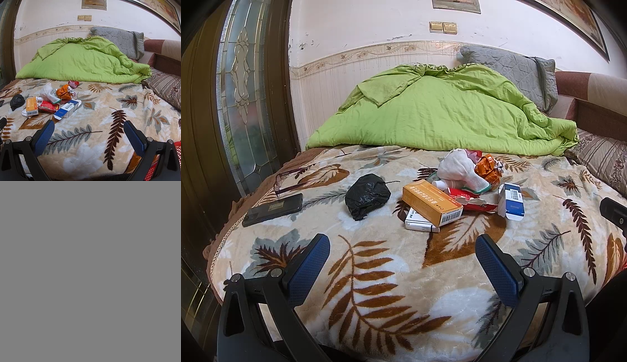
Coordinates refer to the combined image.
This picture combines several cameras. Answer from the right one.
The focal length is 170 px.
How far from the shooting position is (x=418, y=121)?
2.016 feet

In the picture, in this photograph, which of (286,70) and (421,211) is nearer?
(421,211)

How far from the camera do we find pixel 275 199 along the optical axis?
1.105ft

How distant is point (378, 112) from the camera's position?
0.633 metres

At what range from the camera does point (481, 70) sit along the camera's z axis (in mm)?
673

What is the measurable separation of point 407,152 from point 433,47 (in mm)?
752

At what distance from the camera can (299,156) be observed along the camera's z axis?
0.601 meters

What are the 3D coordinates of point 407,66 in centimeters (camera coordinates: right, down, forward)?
(2.2, -57.6, 68.4)

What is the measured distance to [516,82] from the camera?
682mm

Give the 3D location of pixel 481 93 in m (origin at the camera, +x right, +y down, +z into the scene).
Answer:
(0.380, -0.453, 0.691)

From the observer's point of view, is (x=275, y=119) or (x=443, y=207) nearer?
(x=443, y=207)

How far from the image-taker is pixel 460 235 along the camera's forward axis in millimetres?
232

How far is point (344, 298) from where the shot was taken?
0.154m

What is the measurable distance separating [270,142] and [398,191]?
2.961 feet

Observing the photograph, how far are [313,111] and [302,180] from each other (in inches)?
32.95

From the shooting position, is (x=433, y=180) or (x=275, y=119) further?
(x=275, y=119)

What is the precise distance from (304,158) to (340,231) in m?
0.477
